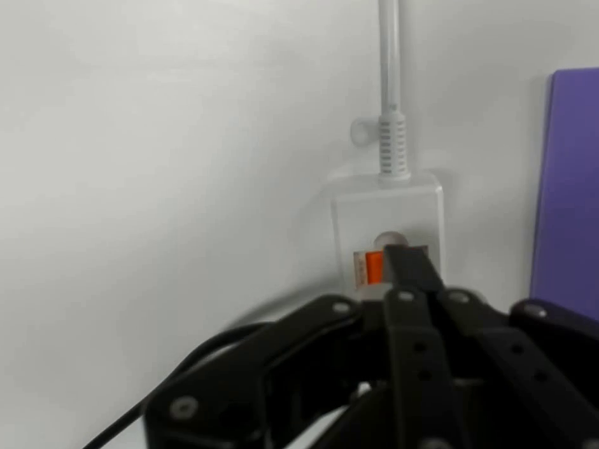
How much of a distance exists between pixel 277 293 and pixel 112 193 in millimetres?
100

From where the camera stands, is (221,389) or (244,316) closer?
(221,389)

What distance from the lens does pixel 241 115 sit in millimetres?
227

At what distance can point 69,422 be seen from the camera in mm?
292

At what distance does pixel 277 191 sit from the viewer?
0.778 ft

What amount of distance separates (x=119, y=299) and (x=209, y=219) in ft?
0.233

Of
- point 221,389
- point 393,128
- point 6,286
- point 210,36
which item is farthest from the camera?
point 6,286

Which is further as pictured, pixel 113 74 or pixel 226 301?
pixel 226 301

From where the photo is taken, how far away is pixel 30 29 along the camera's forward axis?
224mm

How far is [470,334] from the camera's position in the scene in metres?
0.105

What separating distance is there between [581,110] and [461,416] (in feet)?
0.641

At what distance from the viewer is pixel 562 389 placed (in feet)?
0.272

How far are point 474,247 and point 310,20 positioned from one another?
0.455 feet

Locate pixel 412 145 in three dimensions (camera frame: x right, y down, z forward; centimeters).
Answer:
(5.5, -3.8, 22.6)

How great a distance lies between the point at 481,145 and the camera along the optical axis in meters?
0.223

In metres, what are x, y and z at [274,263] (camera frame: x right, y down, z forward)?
(-0.013, 0.021, 0.249)

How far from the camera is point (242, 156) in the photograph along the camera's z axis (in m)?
0.233
